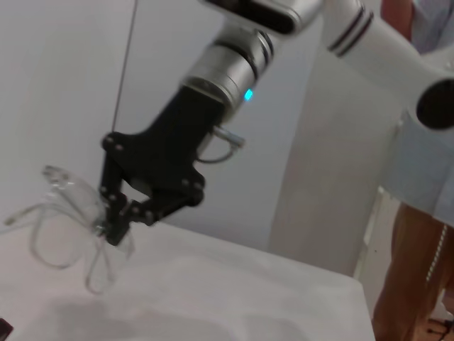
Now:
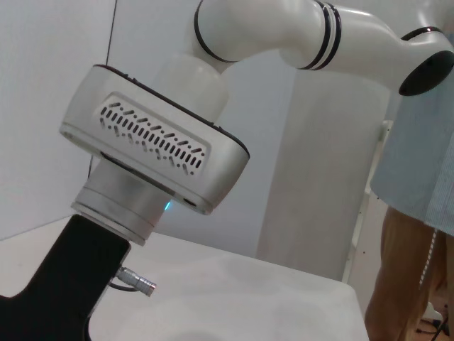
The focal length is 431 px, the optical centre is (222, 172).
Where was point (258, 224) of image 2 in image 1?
[268, 218]
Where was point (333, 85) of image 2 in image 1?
[347, 83]
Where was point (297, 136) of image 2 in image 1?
[310, 133]
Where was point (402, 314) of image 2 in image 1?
[410, 311]
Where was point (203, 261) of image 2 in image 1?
[213, 251]
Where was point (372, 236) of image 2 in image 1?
[383, 235]
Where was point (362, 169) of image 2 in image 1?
[375, 167]
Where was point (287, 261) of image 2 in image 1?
[298, 258]
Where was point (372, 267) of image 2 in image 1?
[383, 265]
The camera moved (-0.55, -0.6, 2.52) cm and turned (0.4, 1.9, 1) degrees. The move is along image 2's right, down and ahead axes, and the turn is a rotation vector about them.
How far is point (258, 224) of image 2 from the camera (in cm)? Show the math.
Match in image 1: (268, 218)
Lens distortion: small
Corrected for the turn = (268, 218) rotated by (-0.4, -1.9, -1) degrees = (254, 220)
Disparity in x = 254 − 258 = -4 px, too small to triangulate
Estimated depth ≈ 92.1 cm
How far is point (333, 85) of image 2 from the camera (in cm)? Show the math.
Match in image 1: (347, 83)
Lens distortion: small
Corrected for the turn = (347, 83) rotated by (-0.4, -1.9, -1) degrees = (330, 85)
Disparity in x = 330 − 333 = -3 px, too small to triangulate
Estimated depth ≈ 183.0 cm
